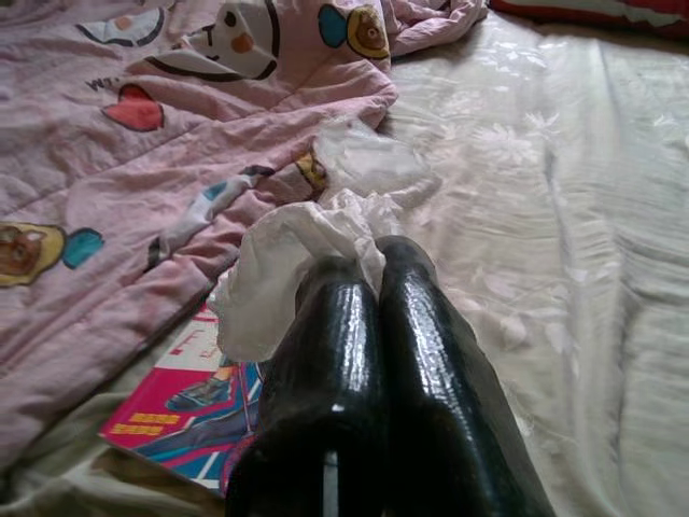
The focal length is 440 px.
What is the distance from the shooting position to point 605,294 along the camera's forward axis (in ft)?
1.219

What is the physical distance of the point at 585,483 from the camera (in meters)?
0.255

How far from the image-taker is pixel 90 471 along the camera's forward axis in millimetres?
260

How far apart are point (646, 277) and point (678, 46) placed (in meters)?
0.671

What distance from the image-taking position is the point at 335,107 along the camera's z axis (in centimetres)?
49.9

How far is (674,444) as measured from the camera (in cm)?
28.1

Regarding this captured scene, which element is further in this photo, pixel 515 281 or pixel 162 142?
pixel 162 142

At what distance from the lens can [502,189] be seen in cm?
48.4

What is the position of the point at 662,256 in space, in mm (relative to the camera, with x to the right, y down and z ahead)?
(311, 0, 415)

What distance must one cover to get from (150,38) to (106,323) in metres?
0.597

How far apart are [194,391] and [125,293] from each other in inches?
3.91

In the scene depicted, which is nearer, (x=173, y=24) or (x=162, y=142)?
(x=162, y=142)

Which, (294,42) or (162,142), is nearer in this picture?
(162,142)

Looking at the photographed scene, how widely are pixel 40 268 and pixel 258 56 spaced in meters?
0.384

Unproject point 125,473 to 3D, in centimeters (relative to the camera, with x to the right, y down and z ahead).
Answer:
(-13.1, 13.0, 25.7)

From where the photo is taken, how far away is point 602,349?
0.330 metres

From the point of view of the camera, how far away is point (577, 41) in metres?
0.820
